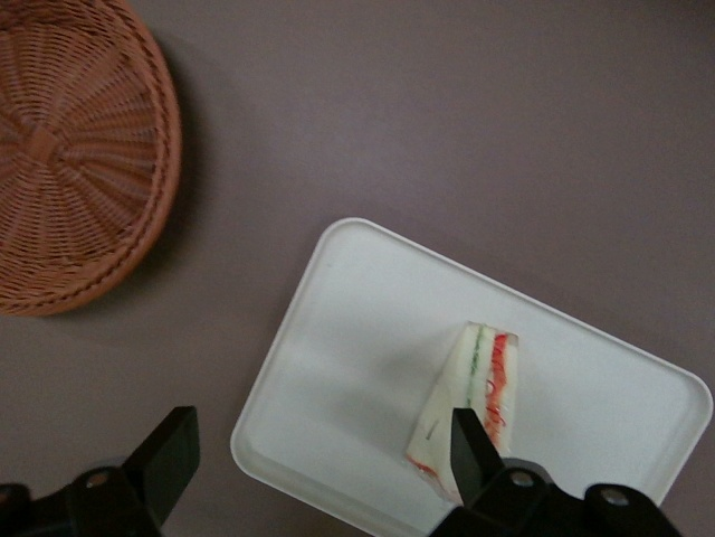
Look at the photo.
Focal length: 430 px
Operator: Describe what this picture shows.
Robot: A wedge-shaped sandwich sits on a white rectangular tray on a greyish surface, with a round brown woven basket at the upper left and two black gripper fingers at the bottom.
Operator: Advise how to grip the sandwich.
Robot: Gently, without squashing it.
Operator: Camera distance of the basket at (67, 156)?
Robot: about 15.4 inches
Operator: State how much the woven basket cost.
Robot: Can't tell its price from a photo.
